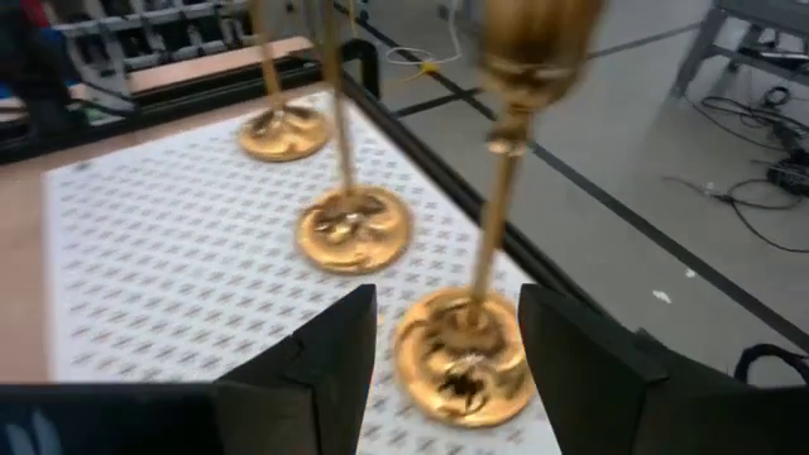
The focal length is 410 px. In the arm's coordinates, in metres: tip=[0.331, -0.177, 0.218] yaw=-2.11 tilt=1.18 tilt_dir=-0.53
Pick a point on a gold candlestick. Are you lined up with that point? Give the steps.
Gold candlestick: pixel (462, 365)
Where the gripper would land, going straight down: (434, 416)
Offset right in the image ≈ 0.012 m
Offset up in the image ≈ 0.017 m
Image right, in the arm's axes = (cos(yaw), sin(yaw)) = (cos(-2.11), sin(-2.11)) = (-0.513, -0.858)
Image up, in the arm's axes = (-sin(yaw), cos(yaw)) = (0.858, -0.513)
Move = offset right × image right + offset up × image up = 0.012 × (-0.513, -0.858) + 0.017 × (0.858, -0.513) = (0.008, -0.019) m
Goal = tip + move = (0.331, -0.177) + (0.008, -0.019) = (0.339, -0.196) m
Distance to move = √(0.008² + (-0.019)²) = 0.021 m
Lined up (within 0.02 m)? 0.021 ≥ 0.02, so no
